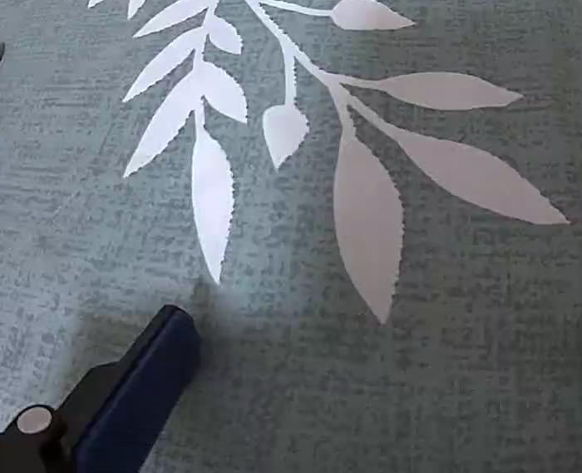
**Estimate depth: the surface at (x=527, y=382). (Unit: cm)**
10.0 cm

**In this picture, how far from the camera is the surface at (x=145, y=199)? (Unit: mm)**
145 mm

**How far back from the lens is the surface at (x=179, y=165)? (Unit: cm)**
14.8 cm

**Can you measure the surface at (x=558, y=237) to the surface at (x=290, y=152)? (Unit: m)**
0.075 m

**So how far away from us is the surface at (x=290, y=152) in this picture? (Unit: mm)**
142 mm

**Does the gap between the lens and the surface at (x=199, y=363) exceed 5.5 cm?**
Yep

